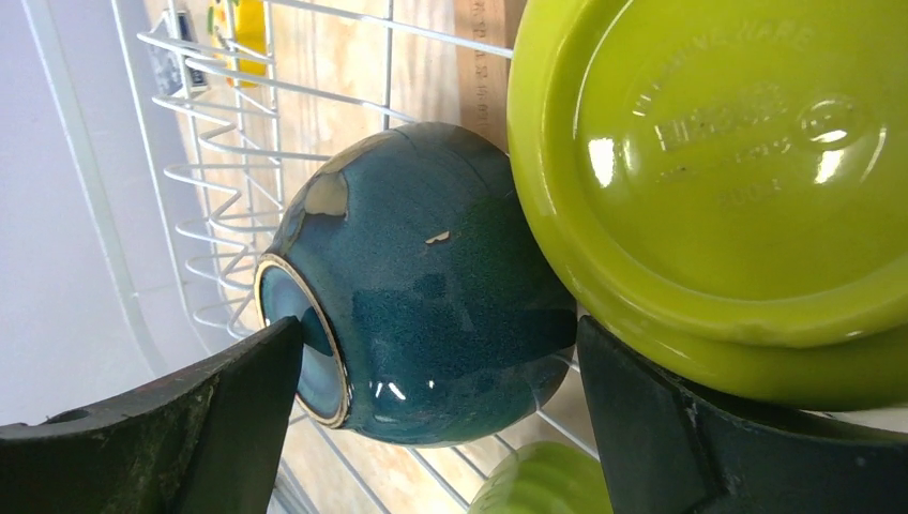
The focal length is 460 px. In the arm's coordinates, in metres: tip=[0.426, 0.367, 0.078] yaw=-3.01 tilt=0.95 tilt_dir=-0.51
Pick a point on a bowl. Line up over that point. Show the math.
Bowl: pixel (405, 267)
Spot straight below the gripper: (442, 324)
Offset right in the image ≈ 0.007 m (measured parallel to the ground, though from here the point appears left of the landing spot)
Offset up in the image ≈ 0.026 m
Image right, in the arm's axes = (cos(yaw), sin(yaw)) = (cos(-3.01), sin(-3.01)) = (-0.991, -0.131)
Image up, in the arm's axes = (-sin(yaw), cos(yaw)) = (0.131, -0.991)
Move = offset right × image right + offset up × image up = 0.007 × (-0.991, -0.131) + 0.026 × (0.131, -0.991) = (-0.004, -0.027) m
New position = tip + move = (0.426, 0.367) + (-0.004, -0.027) = (0.422, 0.340) m
Distance to move = √((-0.004)² + (-0.027)²) = 0.027 m
Lined up before moving (within 0.02 m)? 0.027 ≥ 0.02, so no
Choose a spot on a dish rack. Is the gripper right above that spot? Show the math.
Dish rack: pixel (244, 136)
Spot straight below the gripper: (442, 324)
Offset right in the image ≈ -0.294 m
Offset up in the image ≈ 0.032 m
Image right, in the arm's axes = (cos(yaw), sin(yaw)) = (cos(-3.01), sin(-3.01)) = (-0.991, -0.131)
Image up, in the arm's axes = (-sin(yaw), cos(yaw)) = (0.131, -0.991)
Move = offset right × image right + offset up × image up = -0.294 × (-0.991, -0.131) + 0.032 × (0.131, -0.991) = (0.296, 0.007) m
New position = tip + move = (0.426, 0.367) + (0.296, 0.007) = (0.722, 0.374) m
Distance to move = √(0.296² + 0.007²) = 0.296 m
Lined up (within 0.02 m)? 0.296 ≥ 0.02, so no
